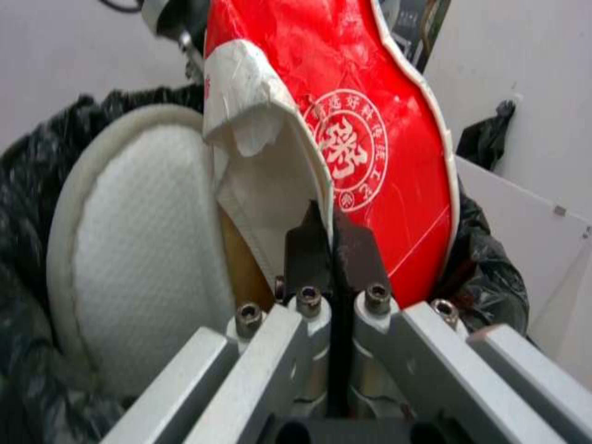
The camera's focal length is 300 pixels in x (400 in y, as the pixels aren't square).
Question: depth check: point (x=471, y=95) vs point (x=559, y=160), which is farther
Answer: point (x=471, y=95)

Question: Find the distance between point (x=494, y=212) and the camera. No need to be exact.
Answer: 0.9m

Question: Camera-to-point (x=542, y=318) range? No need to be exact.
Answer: 1.1m

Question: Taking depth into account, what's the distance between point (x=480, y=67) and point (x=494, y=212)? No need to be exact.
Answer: 0.9m

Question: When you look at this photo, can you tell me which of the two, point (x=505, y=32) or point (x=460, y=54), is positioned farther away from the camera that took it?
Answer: point (x=460, y=54)

